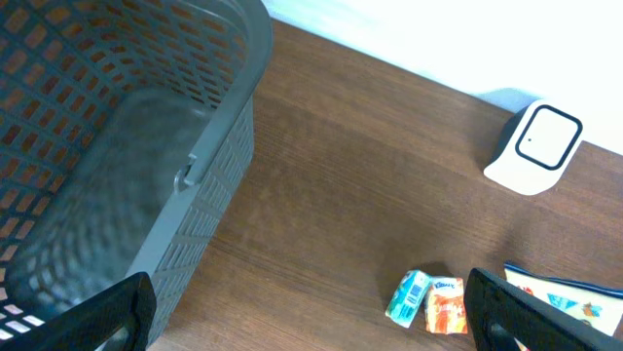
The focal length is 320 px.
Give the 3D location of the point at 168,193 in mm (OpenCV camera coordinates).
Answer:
(-220, 26, 481)

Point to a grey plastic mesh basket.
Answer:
(116,127)

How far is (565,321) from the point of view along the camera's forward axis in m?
0.064

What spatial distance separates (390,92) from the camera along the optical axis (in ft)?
1.873

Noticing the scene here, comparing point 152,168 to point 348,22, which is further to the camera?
point 348,22

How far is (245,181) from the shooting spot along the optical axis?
1.698 ft

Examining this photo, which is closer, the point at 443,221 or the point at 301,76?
the point at 443,221

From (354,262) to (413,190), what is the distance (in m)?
0.154

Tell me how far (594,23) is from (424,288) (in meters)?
0.394

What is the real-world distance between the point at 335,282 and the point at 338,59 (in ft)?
1.281

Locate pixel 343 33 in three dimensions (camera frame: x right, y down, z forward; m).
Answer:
(0.055, -0.262, 0.578)

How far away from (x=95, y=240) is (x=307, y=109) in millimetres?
387

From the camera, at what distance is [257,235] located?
49.6 cm

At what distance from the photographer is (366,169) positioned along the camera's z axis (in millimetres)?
532

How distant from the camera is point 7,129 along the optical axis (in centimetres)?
36.0

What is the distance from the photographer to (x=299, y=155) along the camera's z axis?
0.533 metres

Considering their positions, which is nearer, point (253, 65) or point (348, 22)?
point (253, 65)

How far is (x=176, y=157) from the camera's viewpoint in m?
0.497
